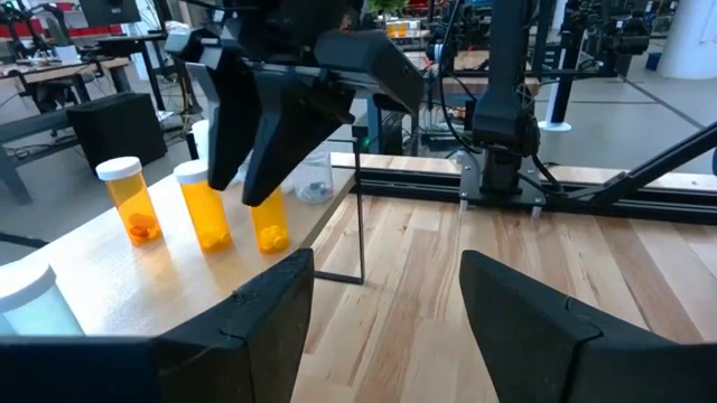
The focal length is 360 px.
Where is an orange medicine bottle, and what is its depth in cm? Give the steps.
Position in the image: (205, 206)
Edges: (188, 161), (220, 248)
Span in pixels = sqrt((220 - 188)^2 + (248 - 161)^2) = 93 px
Actual span: about 6.4 cm
Depth = focal length * actual span / span in pixels = 360 * 6.4 / 93 = 24.8 cm
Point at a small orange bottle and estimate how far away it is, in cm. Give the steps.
Position in the image: (120, 169)
Edges: (115, 159), (148, 242)
Span in pixels = sqrt((148 - 115)^2 + (242 - 159)^2) = 89 px
Actual span: about 6.5 cm
Depth = focal length * actual span / span in pixels = 360 * 6.5 / 89 = 26.3 cm
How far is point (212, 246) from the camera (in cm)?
25.6
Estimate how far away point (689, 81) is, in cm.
435.6
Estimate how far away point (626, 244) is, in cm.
46.9
